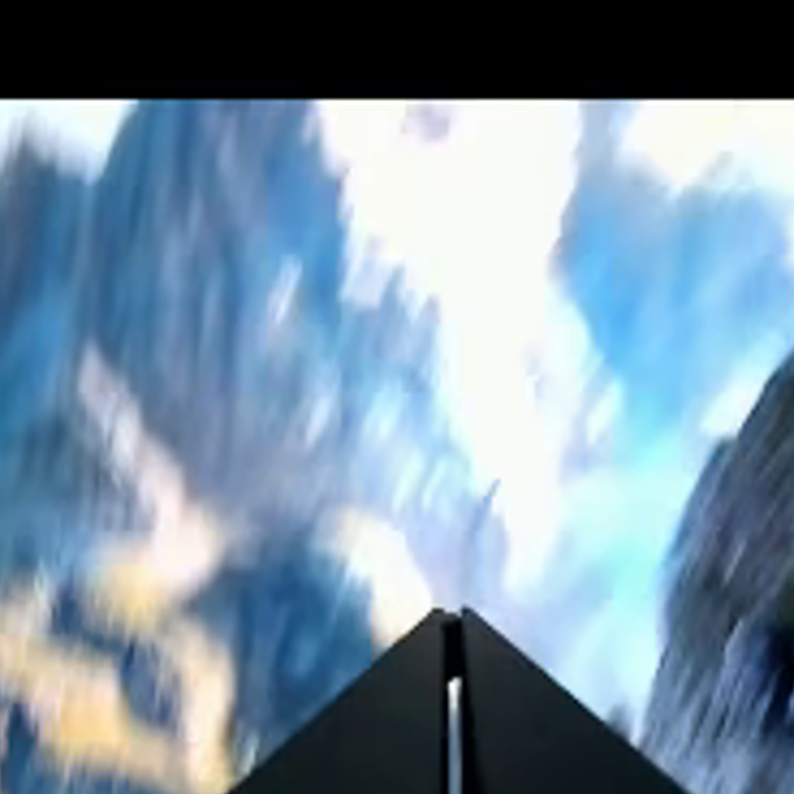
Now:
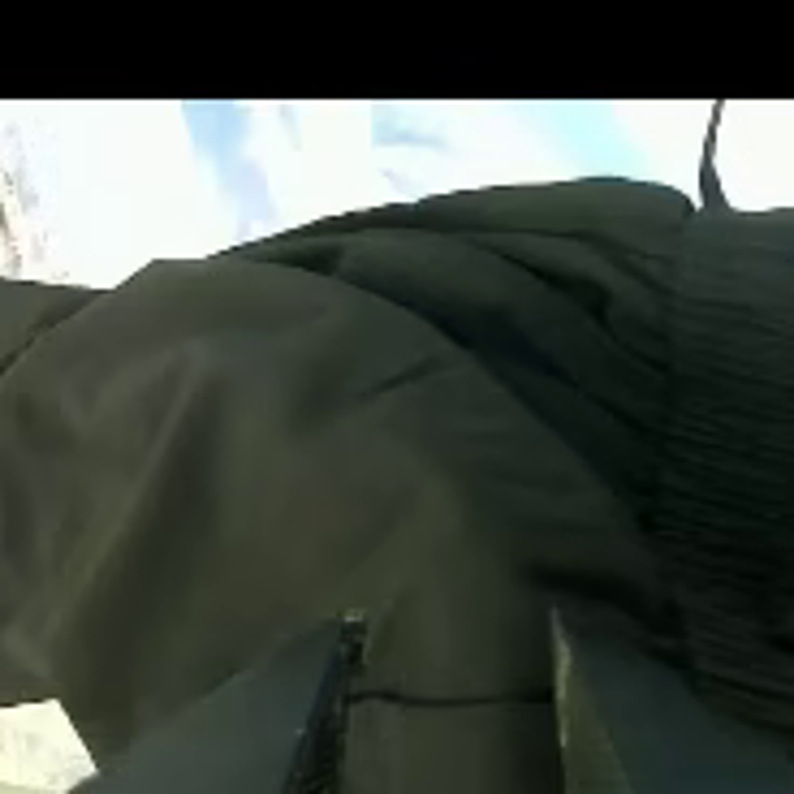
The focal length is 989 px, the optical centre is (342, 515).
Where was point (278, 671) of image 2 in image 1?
on the gripper
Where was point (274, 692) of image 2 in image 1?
on the gripper
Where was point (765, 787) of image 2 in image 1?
on the gripper
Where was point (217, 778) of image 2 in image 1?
on the gripper
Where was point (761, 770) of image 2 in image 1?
on the gripper
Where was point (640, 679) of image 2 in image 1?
on the gripper
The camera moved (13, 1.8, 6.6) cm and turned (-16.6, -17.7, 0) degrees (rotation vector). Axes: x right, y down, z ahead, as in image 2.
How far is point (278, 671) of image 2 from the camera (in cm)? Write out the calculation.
Match in image 1: it moves with the camera, so can't triangulate
Estimated depth ≈ 14.0 cm
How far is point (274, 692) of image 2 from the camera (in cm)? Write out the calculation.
Match in image 1: it moves with the camera, so can't triangulate
Estimated depth ≈ 13.2 cm
